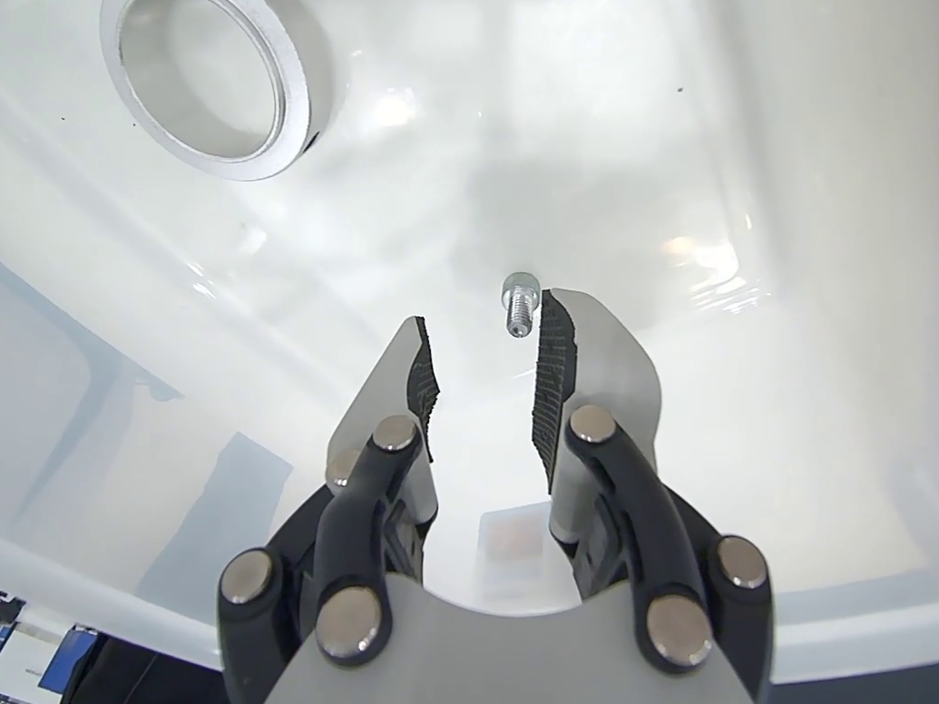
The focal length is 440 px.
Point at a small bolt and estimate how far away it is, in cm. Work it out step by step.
Position in the image: (520, 308)
Opposite edges: (521, 272), (521, 337)
Size in the image = 337 − 272 = 65 px
Real size ≈ 2.1 cm
Depth = focal length × real size ÷ size in the image = 440 × 2.1 ÷ 65 = 14.2 cm
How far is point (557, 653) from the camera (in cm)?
5.5
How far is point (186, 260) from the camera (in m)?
0.148
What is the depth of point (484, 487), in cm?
24.1
